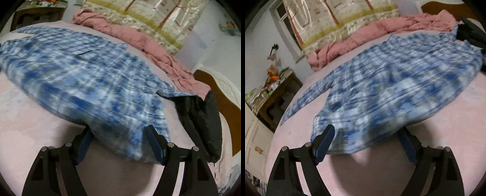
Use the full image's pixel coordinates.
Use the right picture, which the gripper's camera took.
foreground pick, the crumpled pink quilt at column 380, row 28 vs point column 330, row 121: Point column 330, row 121.
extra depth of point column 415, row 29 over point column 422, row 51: 30 centimetres.
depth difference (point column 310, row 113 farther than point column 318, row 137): 19 centimetres.
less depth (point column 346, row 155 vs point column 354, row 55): Point column 346, row 155.
